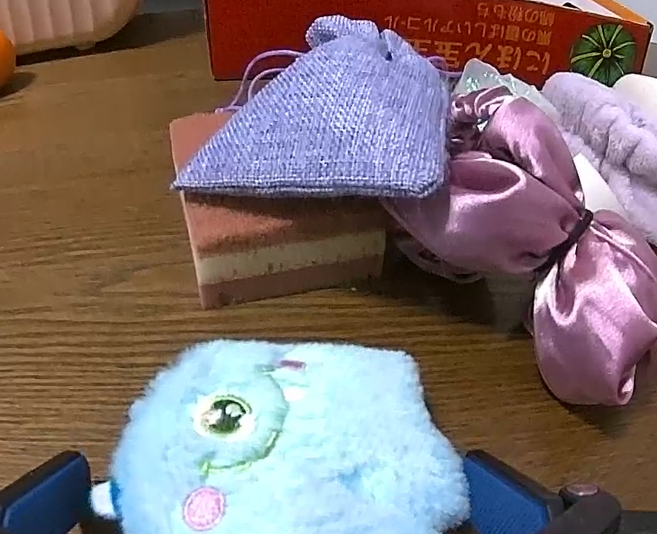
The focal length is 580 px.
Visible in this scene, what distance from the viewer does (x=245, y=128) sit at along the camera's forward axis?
195 millimetres

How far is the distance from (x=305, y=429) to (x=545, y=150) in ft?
0.373

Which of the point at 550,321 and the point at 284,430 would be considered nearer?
the point at 284,430

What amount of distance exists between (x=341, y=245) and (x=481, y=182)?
56 mm

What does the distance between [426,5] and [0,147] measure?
11.23 inches

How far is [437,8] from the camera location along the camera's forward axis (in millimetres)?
353

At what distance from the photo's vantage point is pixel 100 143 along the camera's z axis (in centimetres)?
30.8

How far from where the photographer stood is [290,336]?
197mm

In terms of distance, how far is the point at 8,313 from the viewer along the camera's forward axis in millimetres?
199

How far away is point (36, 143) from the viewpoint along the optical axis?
1.018 feet

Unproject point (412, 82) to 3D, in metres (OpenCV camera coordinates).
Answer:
(0.030, -0.064, 0.193)

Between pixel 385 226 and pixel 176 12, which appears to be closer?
pixel 385 226

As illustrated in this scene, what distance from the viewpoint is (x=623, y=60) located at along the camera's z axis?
378mm

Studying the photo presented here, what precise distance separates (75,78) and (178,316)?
0.936 ft

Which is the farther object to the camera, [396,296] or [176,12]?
[176,12]

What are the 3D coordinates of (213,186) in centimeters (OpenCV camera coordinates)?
(-3.9, -2.8, 19.2)

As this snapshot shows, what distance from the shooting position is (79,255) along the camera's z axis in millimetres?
228

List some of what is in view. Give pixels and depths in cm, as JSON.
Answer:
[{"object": "purple woven pouch", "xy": [333, 123], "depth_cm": 18.1}, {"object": "open orange cardboard box", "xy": [402, 8], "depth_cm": 35.1}, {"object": "fluffy blue plush toy", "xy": [287, 478], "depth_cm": 11.5}, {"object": "pink satin scrunchie", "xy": [572, 255], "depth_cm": 16.9}, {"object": "lilac fleece roll", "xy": [634, 147], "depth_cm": 23.7}, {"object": "layered sponge block", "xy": [287, 255], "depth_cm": 20.2}]
